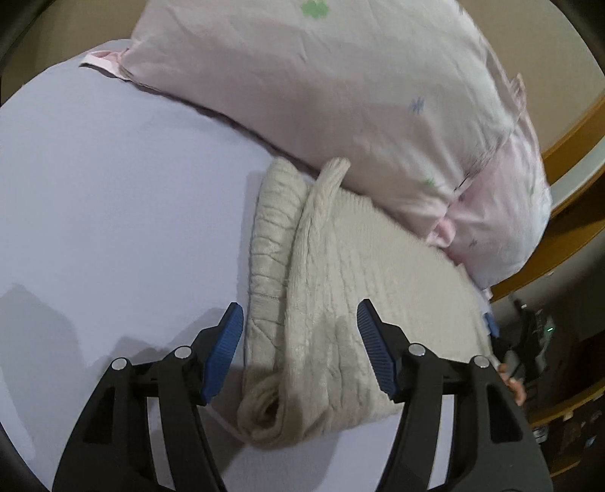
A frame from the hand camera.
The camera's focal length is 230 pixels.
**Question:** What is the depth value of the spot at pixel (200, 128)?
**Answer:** About 18.2 centimeters

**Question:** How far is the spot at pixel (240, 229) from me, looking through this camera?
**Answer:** About 16.1 centimeters

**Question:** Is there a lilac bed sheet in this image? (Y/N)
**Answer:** Y

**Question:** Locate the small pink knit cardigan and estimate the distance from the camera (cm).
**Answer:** Not in frame

